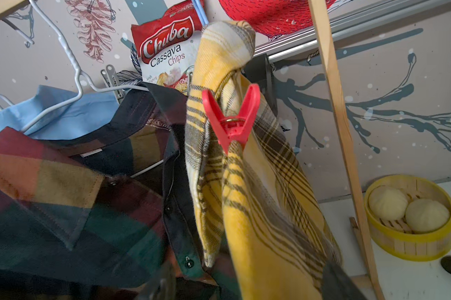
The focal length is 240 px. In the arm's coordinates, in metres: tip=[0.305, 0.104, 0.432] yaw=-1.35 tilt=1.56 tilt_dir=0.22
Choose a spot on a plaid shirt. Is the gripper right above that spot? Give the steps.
Plaid shirt: pixel (62, 233)
Where the gripper would land: (248, 272)
Error right in the image: about -0.175 m
Error up in the image: about 0.083 m
Image right, in the arm's axes = (cos(yaw), sin(yaw)) = (cos(-1.35), sin(-1.35)) = (0.219, -0.976)
Image up, in the arm's axes = (-sin(yaw), cos(yaw)) = (0.976, 0.219)
Move = error right * image right + error up * image up = -0.175 * (0.219, -0.976) + 0.083 * (0.976, 0.219) = (0.043, 0.189) m
Goal = tip + move = (0.305, 0.104) + (0.043, 0.189) = (0.348, 0.293) m
Length of the move = sqrt(0.043^2 + 0.189^2) = 0.194 m
Lined up (within 0.02 m)? 0.194 >= 0.02, so no
